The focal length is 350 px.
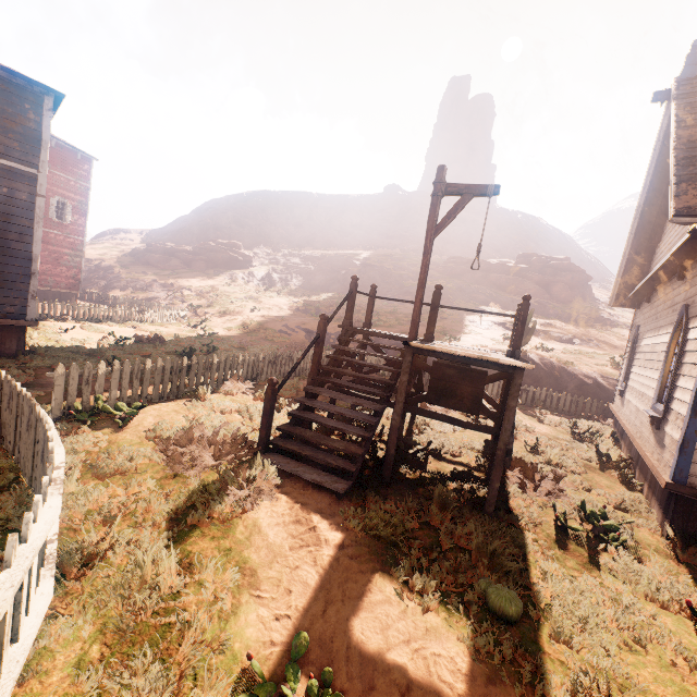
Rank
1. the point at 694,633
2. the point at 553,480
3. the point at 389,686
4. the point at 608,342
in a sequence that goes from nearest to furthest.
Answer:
the point at 389,686
the point at 694,633
the point at 553,480
the point at 608,342

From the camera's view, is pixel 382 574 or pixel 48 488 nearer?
pixel 48 488

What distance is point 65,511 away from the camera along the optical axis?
3887mm

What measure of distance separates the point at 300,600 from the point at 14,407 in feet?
15.3

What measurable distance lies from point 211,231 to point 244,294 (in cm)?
2976

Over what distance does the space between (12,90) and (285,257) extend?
46.3 m

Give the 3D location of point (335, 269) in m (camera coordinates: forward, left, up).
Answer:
(49.06, 1.76, 11.12)

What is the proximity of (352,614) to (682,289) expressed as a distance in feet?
30.1

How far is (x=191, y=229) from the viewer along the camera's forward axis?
5997 cm

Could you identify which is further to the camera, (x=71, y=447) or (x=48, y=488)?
(x=71, y=447)

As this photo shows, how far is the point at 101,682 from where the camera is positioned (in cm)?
226

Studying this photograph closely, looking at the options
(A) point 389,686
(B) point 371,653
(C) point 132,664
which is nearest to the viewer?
(C) point 132,664

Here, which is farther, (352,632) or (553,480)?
(553,480)

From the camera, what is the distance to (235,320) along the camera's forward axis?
27500 mm

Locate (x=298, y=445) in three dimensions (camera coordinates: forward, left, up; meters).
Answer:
(5.81, 0.83, -1.62)

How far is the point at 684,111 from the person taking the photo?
7.56m

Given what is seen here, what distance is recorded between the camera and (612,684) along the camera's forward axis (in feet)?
9.65

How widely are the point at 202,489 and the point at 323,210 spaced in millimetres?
70971

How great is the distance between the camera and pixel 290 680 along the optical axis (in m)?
2.40

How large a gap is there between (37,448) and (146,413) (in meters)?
3.36

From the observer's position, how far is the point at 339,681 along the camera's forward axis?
259cm

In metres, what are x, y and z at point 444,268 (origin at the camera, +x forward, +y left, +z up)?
(47.09, -13.02, 10.82)

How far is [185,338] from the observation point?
1853cm
